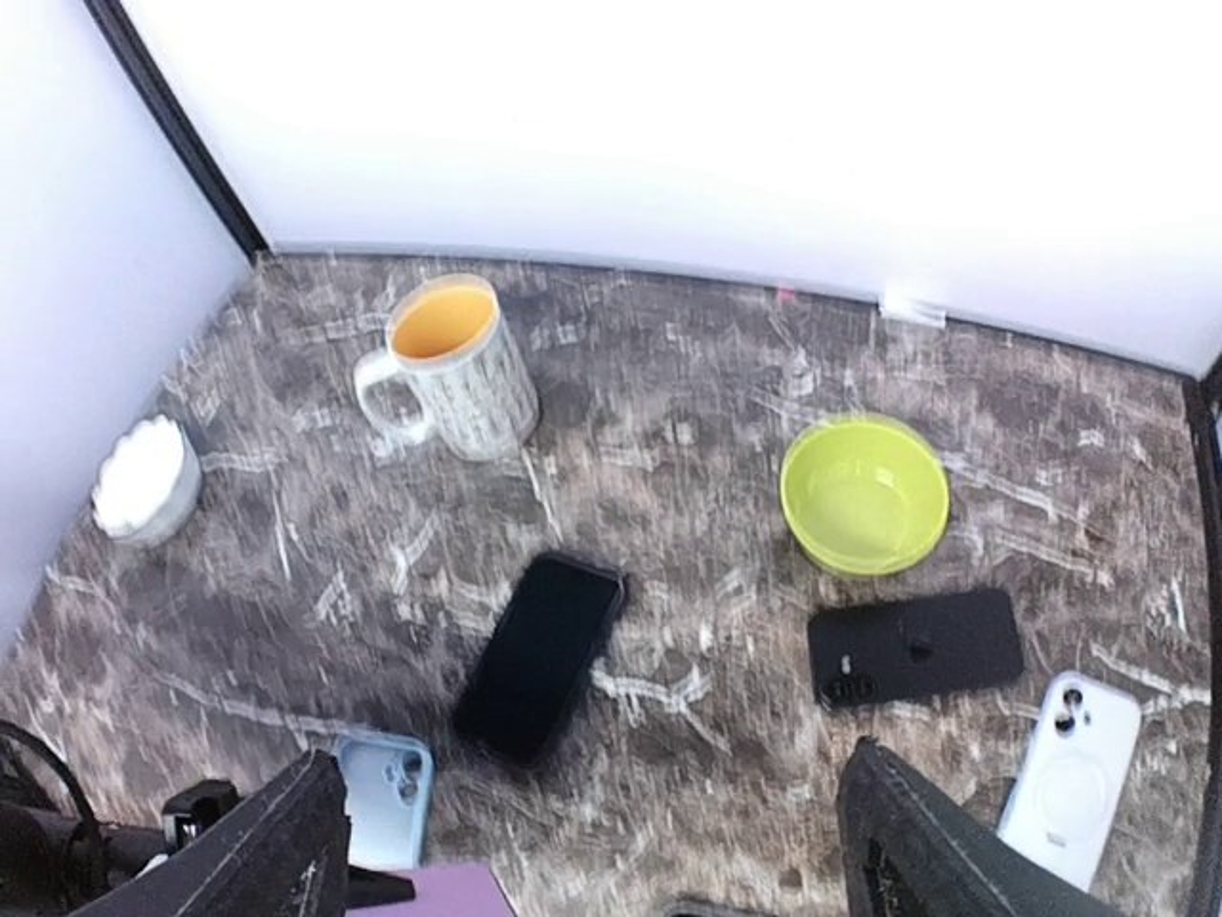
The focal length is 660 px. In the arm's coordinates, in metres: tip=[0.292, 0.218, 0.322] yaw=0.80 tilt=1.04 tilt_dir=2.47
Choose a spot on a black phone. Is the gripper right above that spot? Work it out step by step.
Black phone: pixel (527, 679)
Going straight down, the gripper lands at: (684, 830)
Error right in the picture ≈ -0.099 m
Error up in the picture ≈ 0.102 m
Picture right, in the arm's axes = (cos(yaw), sin(yaw)) = (cos(0.80), sin(0.80)) = (0.697, 0.717)
Picture up, in the arm's axes = (-sin(yaw), cos(yaw)) = (-0.717, 0.697)
Move = error right * picture right + error up * picture up = -0.099 * (0.697, 0.717) + 0.102 * (-0.717, 0.697) = (-0.142, 0.000) m
New position = tip + move = (0.292, 0.218) + (-0.142, 0.000) = (0.150, 0.218) m
Distance to move = sqrt((-0.142)^2 + 0.000^2) = 0.142 m
Lined up (within 0.02 m)? 0.142 >= 0.02, so no
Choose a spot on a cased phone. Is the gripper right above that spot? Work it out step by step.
Cased phone: pixel (1058, 812)
Going straight down, the gripper lands at: (684, 830)
Error right in the picture ≈ 0.237 m
Error up in the picture ≈ -0.027 m (as if seen from straight overhead; perspective puts the point's pixel above the landing spot)
Picture right, in the arm's axes = (cos(yaw), sin(yaw)) = (cos(0.80), sin(0.80)) = (0.697, 0.717)
Picture up, in the arm's axes = (-sin(yaw), cos(yaw)) = (-0.717, 0.697)
Move = error right * picture right + error up * picture up = 0.237 * (0.697, 0.717) + (-0.027) * (-0.717, 0.697) = (0.185, 0.151) m
New position = tip + move = (0.292, 0.218) + (0.185, 0.151) = (0.477, 0.369) m
Distance to move = sqrt(0.185^2 + 0.151^2) = 0.239 m
Lined up (within 0.02 m)? 0.239 >= 0.02, so no
